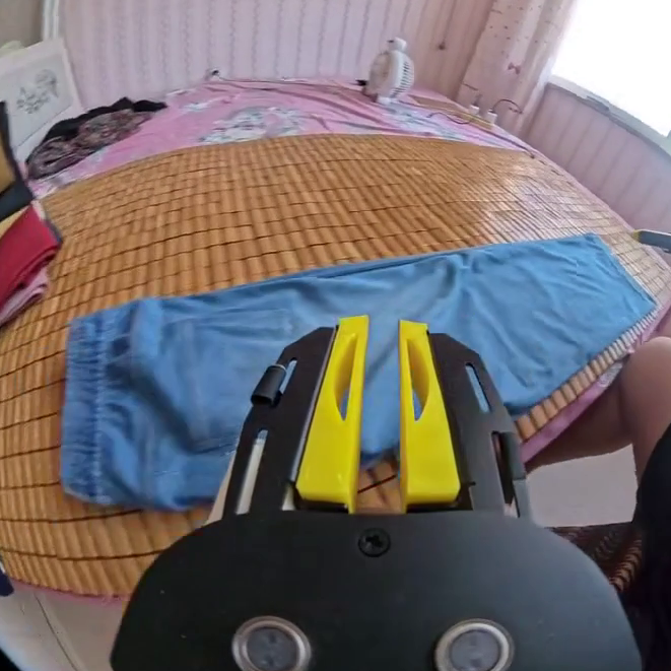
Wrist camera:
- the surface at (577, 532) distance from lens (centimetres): 37.2
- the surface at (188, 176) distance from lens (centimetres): 61.0
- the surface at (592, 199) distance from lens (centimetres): 87.7
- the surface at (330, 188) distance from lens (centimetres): 60.7
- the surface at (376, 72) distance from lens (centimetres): 109.5
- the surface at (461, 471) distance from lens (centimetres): 6.3
